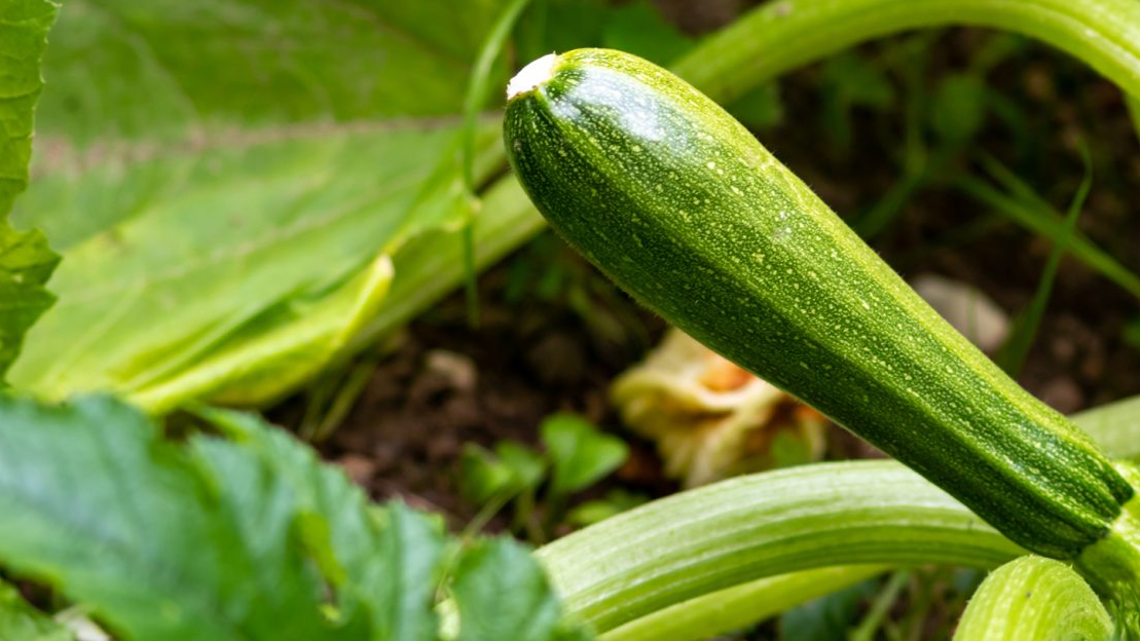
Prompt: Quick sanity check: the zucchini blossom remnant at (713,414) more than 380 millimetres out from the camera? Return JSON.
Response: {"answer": true}

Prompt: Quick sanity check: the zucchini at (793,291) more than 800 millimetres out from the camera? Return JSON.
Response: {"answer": false}

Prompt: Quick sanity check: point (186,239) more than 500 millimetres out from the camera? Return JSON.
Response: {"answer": true}

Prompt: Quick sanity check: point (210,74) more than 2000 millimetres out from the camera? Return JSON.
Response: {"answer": false}

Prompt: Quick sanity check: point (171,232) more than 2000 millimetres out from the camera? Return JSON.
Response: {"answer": false}

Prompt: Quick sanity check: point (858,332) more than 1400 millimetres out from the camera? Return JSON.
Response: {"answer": false}

